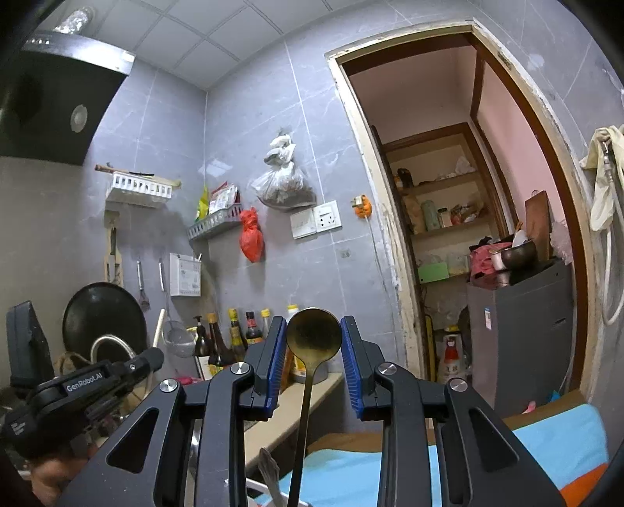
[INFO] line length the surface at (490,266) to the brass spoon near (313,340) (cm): 160.6
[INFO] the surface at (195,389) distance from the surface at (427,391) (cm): 8.1
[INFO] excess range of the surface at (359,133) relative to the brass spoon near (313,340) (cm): 60.3
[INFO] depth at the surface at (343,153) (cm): 73.5
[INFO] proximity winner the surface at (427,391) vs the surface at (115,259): surface at (427,391)
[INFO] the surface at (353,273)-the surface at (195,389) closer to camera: surface at (195,389)
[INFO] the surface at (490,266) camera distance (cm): 122.4
